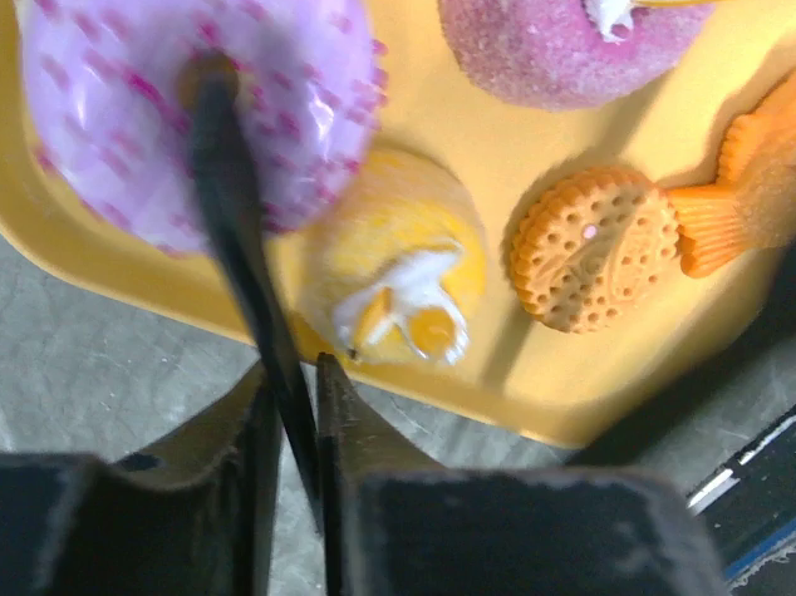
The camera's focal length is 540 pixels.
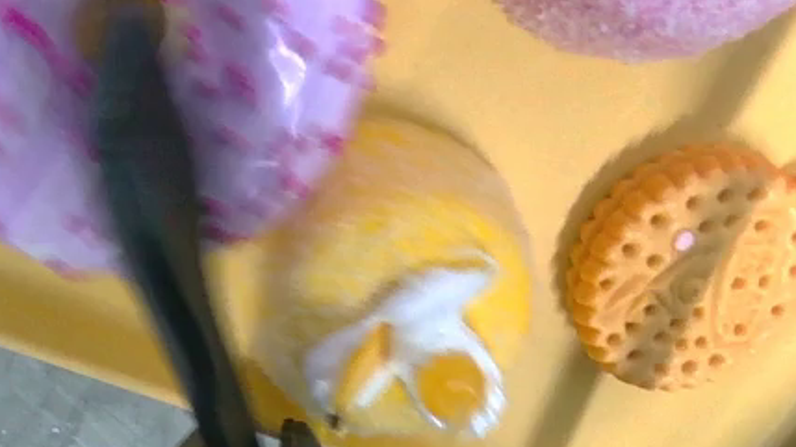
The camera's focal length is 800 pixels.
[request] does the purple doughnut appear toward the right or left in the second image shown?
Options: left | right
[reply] left
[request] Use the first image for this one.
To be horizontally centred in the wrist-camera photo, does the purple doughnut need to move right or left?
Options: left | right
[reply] right
